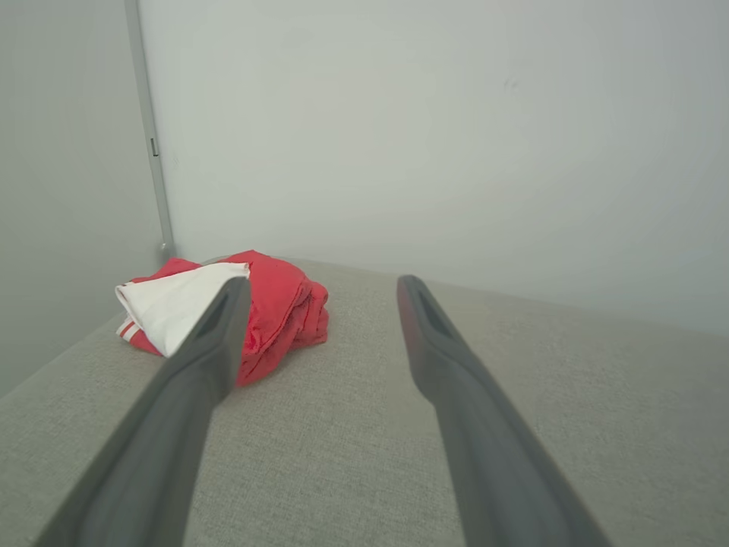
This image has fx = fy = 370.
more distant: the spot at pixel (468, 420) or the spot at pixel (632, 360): the spot at pixel (632, 360)
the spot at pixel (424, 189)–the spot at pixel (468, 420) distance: 62.8 centimetres
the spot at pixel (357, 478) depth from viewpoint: 24.5 centimetres
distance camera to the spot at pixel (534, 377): 34.1 centimetres
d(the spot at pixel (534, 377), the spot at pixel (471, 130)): 42.0 centimetres
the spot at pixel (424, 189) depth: 66.3 centimetres
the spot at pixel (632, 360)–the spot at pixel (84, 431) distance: 48.5 centimetres
